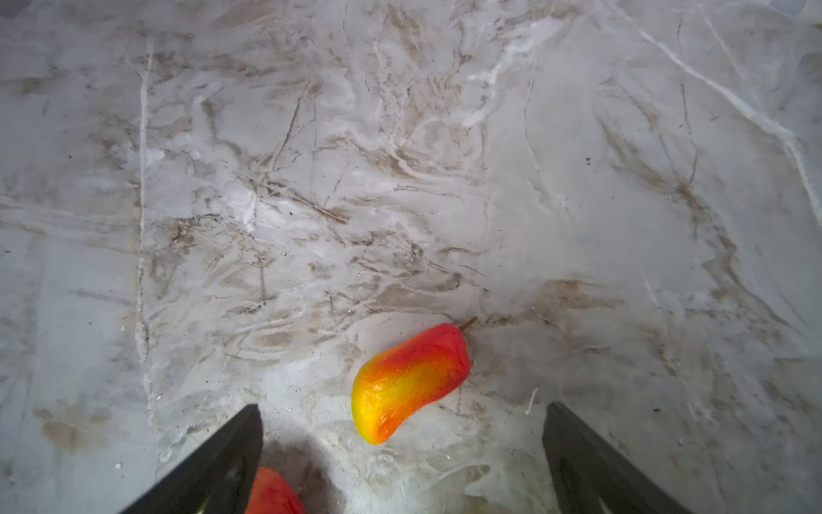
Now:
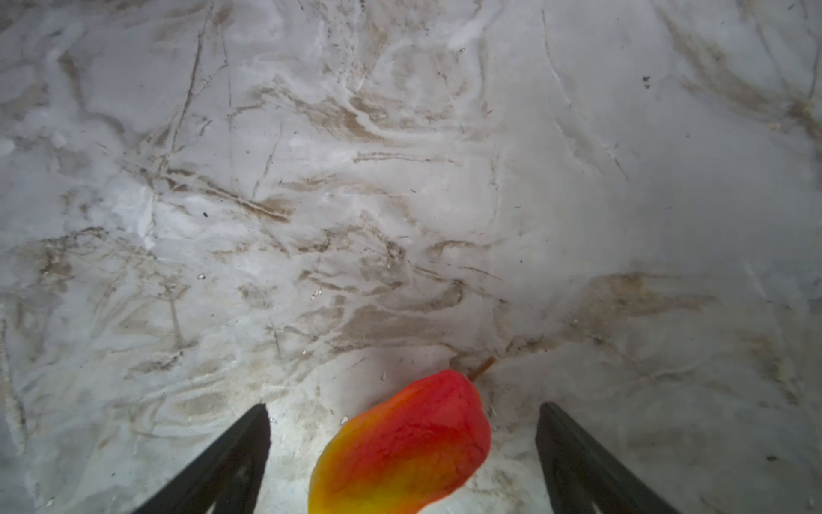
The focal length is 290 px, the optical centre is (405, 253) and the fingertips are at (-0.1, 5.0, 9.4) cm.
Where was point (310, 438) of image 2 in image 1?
[348, 368]
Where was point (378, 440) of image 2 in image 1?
[401, 353]
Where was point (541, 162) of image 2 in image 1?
[517, 204]
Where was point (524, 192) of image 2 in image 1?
[505, 221]
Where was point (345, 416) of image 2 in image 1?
[373, 355]
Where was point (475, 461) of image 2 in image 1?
[460, 373]
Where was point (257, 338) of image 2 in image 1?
[318, 298]
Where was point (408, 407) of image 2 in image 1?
[420, 338]
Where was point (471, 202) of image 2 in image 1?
[469, 224]
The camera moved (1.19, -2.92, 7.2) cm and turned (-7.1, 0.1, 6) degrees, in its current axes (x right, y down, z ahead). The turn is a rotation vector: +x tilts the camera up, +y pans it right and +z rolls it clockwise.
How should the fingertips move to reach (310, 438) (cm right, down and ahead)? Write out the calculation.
In image 1: (348, 368)
Lens distortion: small
Without the rotation = (348, 368) rotated by (7.1, -0.1, -6) degrees = (360, 333)
Parallax in y = 333 - 438 = -105 px
Pixels from centre = 333 - 253 = 80 px
Depth = (focal length * move down - pixels from centre * move ahead) / parallax = (290 * (-2.92) - 80 * 7.2) / (-105) = (-846.8 - 576) / (-105) = -1422.8 / (-105) = 13.6 cm
Right of the camera ≈ -4.4 cm
Down from the camera ≈ 8.2 cm
From the fingertips = (right, down, depth) - fingertips = (-4.4, 8.2, 13.6) - (-0.1, 5.0, 9.4) = (-4.3, 3.2, 4.2) cm
Between the fingers? no
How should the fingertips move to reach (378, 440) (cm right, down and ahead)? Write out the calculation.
In image 1: (401, 353)
Lens distortion: small
Without the rotation = (401, 353) rotated by (7.1, -0.1, -6) degrees = (409, 314)
Parallax in y = 314 - 440 = -126 px
Pixels from centre = 314 - 253 = 61 px
Depth = (focal length * move down - pixels from centre * move ahead) / parallax = (290 * (-2.92) - 61 * 7.2) / (-126) = (-846.8 - 439.2) / (-126) = -1286 / (-126) = 10.2 cm
Right of the camera ≈ -0.9 cm
Down from the camera ≈ 6.2 cm
From the fingertips = (right, down, depth) - fingertips = (-0.9, 6.2, 10.2) - (-0.1, 5.0, 9.4) = (-0.8, 1.2, 0.8) cm
Between the fingers? maybe
